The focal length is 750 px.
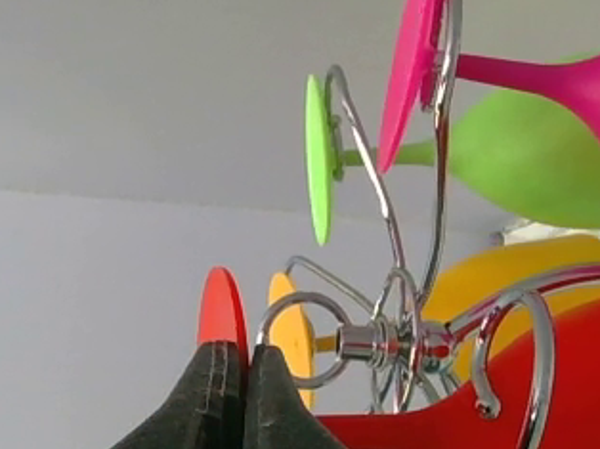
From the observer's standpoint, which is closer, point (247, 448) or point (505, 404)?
point (247, 448)

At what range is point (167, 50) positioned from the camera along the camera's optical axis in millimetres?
471

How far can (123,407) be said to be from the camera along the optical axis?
2.725 ft

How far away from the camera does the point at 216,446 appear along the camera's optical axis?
0.092 metres

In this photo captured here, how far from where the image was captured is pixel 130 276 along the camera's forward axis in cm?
86.4

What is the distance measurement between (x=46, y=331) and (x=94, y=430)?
0.124 metres

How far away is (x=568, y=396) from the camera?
0.171 m

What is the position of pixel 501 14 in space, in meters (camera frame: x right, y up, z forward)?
(0.109, 0.114, 0.415)

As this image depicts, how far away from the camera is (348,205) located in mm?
883

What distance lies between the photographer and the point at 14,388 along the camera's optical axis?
0.811 metres

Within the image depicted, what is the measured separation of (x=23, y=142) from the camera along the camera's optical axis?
66.7 cm

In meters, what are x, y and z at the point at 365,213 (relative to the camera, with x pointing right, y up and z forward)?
(0.078, 0.013, 0.909)

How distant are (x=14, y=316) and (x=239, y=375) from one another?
0.777 metres

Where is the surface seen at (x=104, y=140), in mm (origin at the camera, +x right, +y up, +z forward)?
(-172, 73, 654)

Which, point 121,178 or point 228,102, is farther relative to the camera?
point 121,178

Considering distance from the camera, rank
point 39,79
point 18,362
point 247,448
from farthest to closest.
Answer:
point 18,362, point 39,79, point 247,448

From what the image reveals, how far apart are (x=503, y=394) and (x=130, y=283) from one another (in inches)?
28.72

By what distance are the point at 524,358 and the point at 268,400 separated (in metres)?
0.093

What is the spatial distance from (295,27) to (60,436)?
573mm

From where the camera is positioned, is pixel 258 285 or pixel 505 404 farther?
pixel 258 285

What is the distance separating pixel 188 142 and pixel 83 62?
0.584 feet

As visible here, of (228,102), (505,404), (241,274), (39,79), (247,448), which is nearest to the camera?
(247,448)

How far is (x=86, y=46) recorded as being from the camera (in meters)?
0.463
